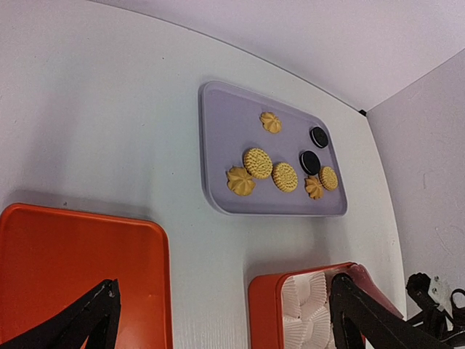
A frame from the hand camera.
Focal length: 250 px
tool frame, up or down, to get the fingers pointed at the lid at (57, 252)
Move the gripper down.
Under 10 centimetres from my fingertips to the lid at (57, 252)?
no
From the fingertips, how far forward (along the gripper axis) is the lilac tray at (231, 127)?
30.8 centimetres or so.
